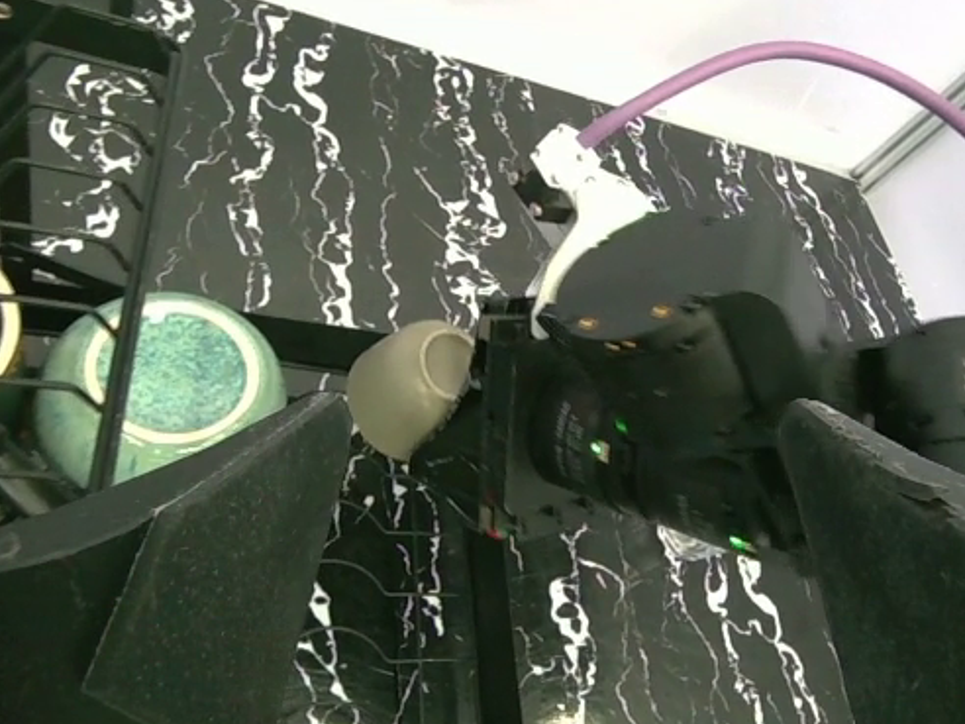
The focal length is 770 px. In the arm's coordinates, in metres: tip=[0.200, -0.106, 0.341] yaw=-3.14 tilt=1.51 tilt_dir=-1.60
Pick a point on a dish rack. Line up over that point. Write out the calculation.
Dish rack: pixel (30, 34)
Going straight down, the gripper lands at: (251, 706)
Error right in the picture ≈ -0.151 m
Error up in the picture ≈ 0.149 m
Picture right, in the arm's axes = (cos(yaw), sin(yaw)) = (cos(-3.14), sin(-3.14)) = (-1.000, -0.002)
Picture up, in the arm's axes = (-sin(yaw), cos(yaw)) = (0.002, -1.000)
Move = error right × picture right + error up × picture up = -0.151 × (-1.000, -0.002) + 0.149 × (0.002, -1.000) = (0.151, -0.149) m
Goal = tip + move = (0.200, -0.106) + (0.151, -0.149) = (0.351, -0.255) m
Distance to move = √(0.151² + (-0.149)²) = 0.212 m
Lined up before moving (within 0.02 m)? 0.212 ≥ 0.02, so no
